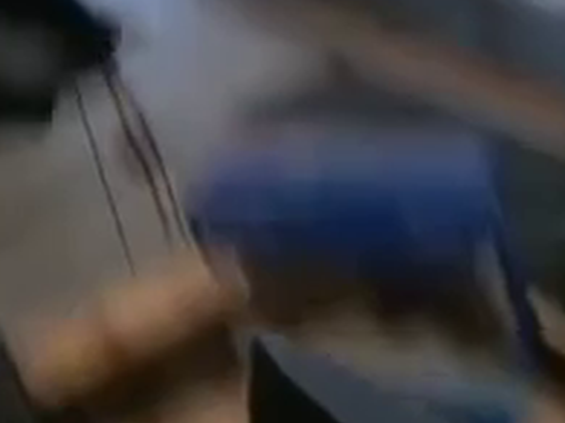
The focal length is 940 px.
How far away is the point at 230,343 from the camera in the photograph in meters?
0.724

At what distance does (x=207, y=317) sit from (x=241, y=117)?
218.3 cm

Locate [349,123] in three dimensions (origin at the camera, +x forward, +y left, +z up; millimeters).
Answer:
(2732, -167, 245)

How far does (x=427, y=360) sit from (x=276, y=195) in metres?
0.145

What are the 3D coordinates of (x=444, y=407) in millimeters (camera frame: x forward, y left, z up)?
(612, -93, -119)

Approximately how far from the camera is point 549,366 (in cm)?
65.7

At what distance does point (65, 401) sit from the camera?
706mm

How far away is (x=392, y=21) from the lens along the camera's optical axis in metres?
3.240

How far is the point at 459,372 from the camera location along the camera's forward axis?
2.004ft

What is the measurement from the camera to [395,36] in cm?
314.9

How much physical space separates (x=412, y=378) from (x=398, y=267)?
3.12 inches

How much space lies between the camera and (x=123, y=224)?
2.500 m

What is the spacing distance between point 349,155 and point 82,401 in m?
0.290

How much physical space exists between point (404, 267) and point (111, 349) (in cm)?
27.2

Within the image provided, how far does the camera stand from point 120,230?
2478 millimetres

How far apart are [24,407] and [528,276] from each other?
370 mm

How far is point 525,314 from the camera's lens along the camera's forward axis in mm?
619

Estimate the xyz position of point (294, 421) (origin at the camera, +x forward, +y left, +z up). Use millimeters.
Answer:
(94, -1, -20)
